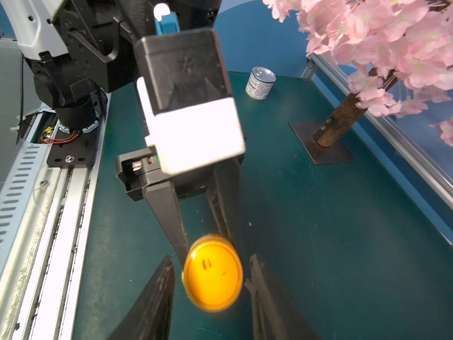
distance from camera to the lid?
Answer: 10.2 cm
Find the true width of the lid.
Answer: 3.3 cm
